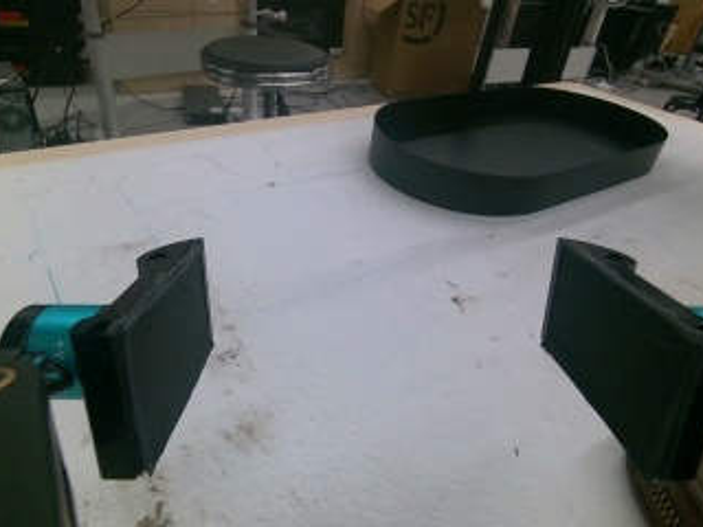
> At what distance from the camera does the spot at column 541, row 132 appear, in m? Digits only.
0.484
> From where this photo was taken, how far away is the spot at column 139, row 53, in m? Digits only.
1.585
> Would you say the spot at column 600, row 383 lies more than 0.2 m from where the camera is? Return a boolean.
False
